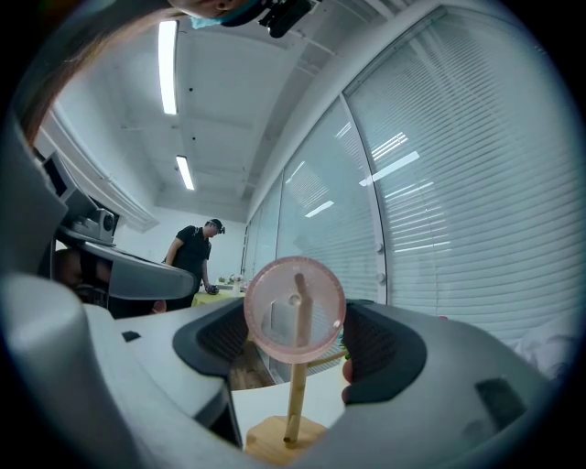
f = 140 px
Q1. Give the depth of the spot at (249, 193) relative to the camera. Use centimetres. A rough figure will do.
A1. Depth: 389 centimetres.

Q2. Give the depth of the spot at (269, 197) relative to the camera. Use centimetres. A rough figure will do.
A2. Depth: 203 centimetres.

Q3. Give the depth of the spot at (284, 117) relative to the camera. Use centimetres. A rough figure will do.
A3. Depth: 185 centimetres.

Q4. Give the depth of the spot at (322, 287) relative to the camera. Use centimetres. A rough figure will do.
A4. Depth: 8 centimetres.

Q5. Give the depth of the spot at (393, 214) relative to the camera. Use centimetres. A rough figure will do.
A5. Depth: 43 centimetres.

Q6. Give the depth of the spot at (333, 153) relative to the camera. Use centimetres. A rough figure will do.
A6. Depth: 78 centimetres.

